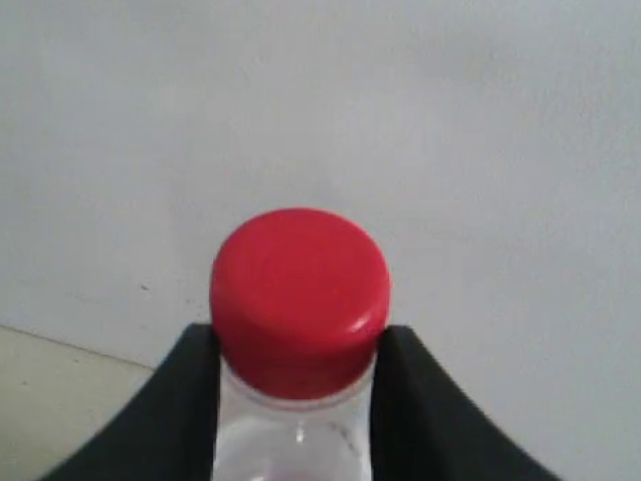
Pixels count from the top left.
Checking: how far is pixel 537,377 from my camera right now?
0.307 metres
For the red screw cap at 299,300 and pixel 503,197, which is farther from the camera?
pixel 503,197
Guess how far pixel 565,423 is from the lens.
0.328 metres
